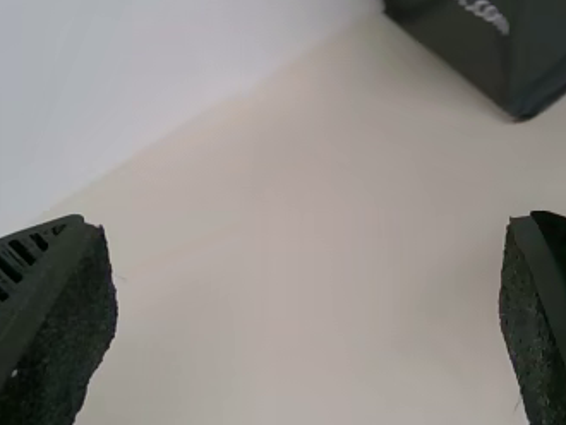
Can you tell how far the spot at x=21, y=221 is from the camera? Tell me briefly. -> About 40.8 centimetres.
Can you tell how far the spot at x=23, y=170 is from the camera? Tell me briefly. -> About 38.3 centimetres.
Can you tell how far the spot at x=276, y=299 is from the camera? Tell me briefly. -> About 35.9 centimetres.
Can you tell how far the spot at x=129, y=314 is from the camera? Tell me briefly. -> About 37.1 centimetres.
